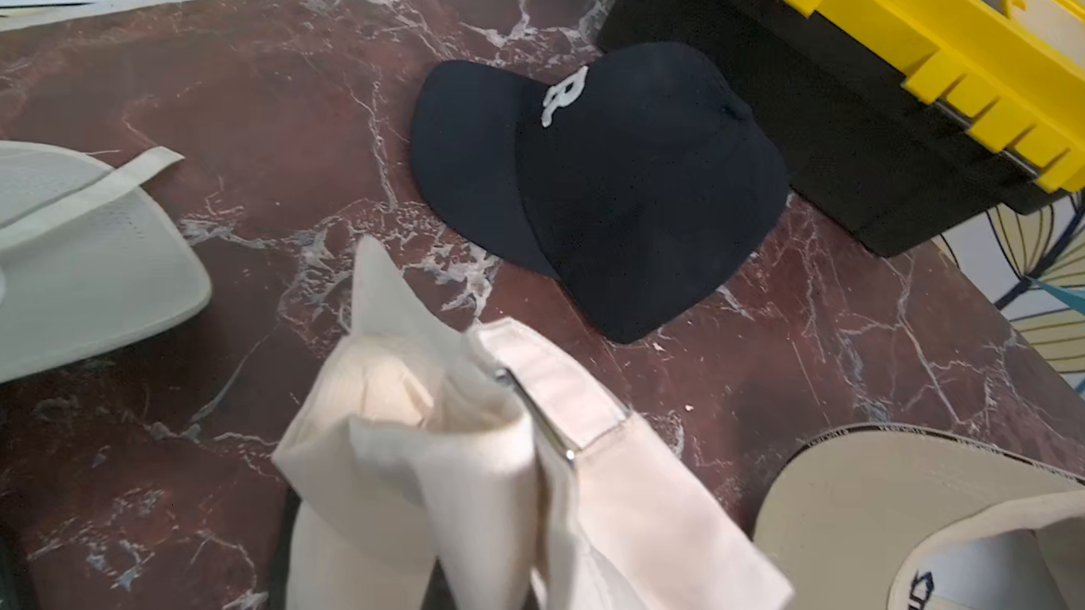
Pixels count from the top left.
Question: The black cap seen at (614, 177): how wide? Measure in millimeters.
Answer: ~168 millimeters

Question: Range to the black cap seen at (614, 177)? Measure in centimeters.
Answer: ~31.2 centimeters

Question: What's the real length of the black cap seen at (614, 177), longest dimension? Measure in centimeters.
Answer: ~23.7 centimeters

